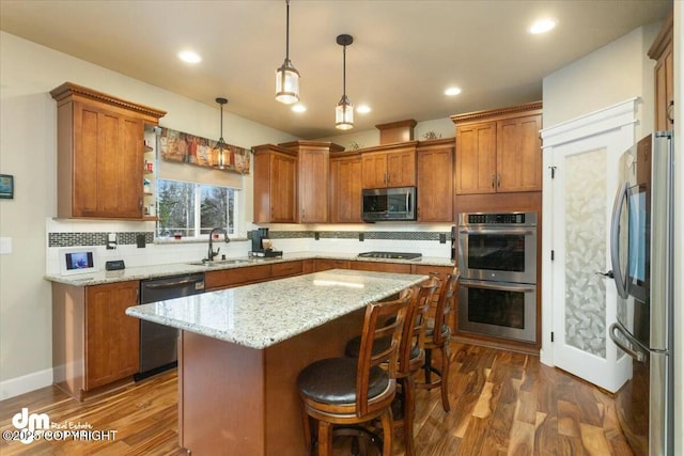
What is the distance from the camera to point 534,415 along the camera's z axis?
231 cm

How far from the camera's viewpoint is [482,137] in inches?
148

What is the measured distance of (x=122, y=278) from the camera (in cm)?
267

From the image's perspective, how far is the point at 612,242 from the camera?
2.01 m

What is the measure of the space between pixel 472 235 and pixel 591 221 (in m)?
1.13

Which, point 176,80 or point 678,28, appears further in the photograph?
point 176,80

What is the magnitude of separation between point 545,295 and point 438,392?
59.6 inches

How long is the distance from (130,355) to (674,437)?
3.45m

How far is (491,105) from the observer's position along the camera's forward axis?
411 centimetres

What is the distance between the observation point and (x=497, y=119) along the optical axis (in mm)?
3658

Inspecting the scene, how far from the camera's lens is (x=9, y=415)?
7.67 feet

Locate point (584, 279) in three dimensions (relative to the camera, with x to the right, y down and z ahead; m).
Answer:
(2.11, 0.45, 2.94)

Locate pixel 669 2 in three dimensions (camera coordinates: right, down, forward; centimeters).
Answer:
(215, -148, 222)

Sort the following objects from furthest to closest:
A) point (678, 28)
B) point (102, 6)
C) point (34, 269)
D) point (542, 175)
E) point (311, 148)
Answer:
point (311, 148), point (542, 175), point (34, 269), point (102, 6), point (678, 28)

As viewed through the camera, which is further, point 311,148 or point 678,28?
point 311,148

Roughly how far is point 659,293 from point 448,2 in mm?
2084

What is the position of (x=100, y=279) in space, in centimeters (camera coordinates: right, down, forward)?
(-184, 39, 258)

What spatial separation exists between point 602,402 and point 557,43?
280cm

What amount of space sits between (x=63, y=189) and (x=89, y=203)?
0.23m

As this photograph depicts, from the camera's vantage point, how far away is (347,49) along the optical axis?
9.27ft

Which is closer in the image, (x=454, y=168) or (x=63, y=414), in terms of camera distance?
(x=63, y=414)

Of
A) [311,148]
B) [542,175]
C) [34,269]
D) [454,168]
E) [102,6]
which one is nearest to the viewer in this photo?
[102,6]

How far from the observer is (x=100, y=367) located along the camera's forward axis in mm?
2590
